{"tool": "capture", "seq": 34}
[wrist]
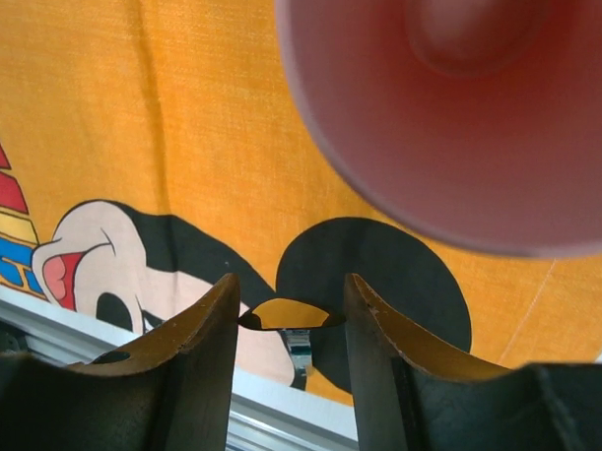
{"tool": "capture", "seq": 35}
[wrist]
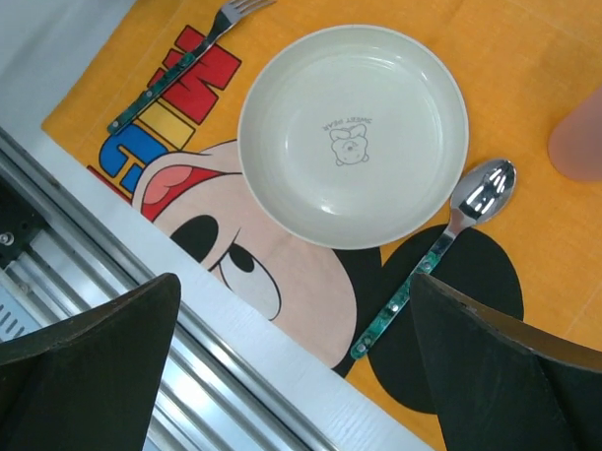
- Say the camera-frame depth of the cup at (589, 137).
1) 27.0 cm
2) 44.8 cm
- 1
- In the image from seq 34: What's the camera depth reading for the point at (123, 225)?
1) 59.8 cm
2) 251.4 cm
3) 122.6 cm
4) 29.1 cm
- 4
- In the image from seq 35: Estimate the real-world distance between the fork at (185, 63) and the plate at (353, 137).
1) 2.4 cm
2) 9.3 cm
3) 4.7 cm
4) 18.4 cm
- 4
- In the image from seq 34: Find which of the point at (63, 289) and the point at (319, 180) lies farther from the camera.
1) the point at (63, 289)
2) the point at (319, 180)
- 1
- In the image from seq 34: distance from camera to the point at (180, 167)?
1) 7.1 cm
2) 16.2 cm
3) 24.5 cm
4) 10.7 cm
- 3
